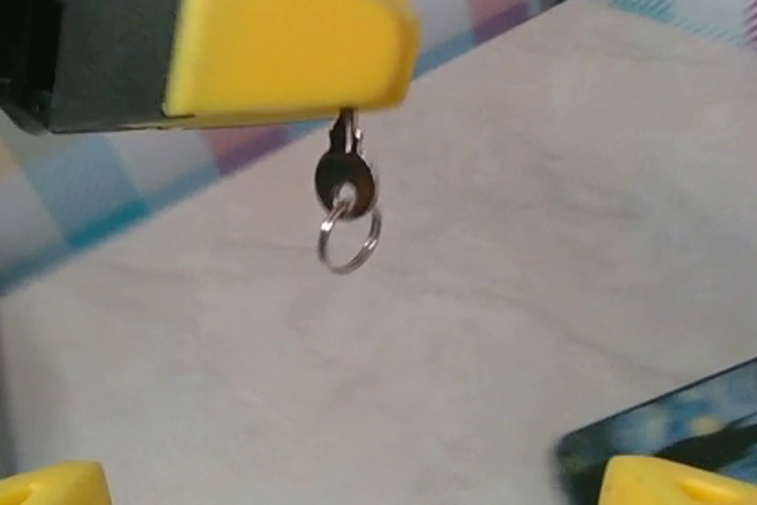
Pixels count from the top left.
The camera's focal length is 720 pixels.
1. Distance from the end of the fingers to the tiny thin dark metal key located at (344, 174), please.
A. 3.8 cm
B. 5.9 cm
B
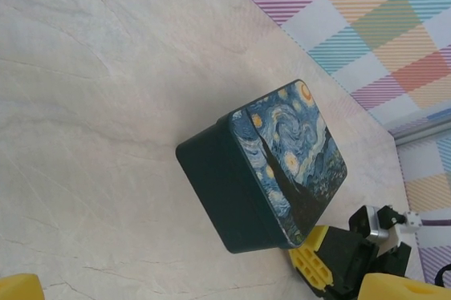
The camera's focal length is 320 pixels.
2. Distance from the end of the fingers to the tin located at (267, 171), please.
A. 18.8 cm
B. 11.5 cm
A
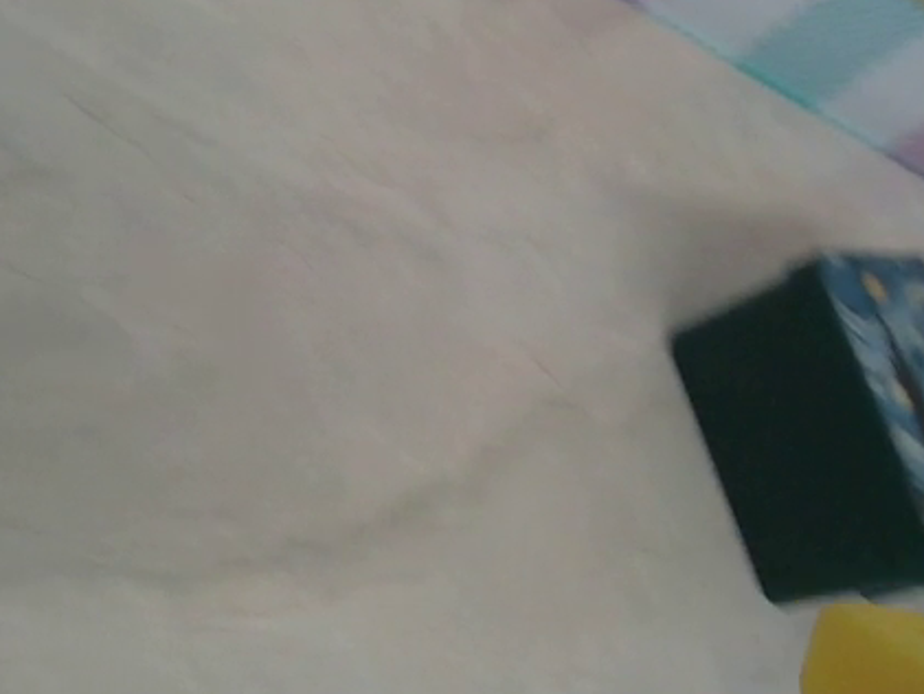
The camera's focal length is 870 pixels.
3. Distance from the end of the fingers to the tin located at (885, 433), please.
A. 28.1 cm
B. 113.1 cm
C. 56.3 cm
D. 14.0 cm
A
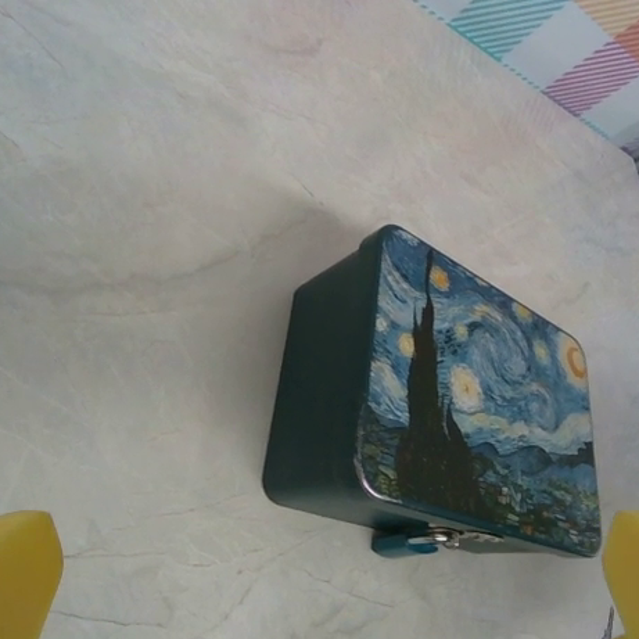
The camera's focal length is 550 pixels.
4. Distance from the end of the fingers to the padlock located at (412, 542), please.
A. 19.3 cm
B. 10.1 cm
A
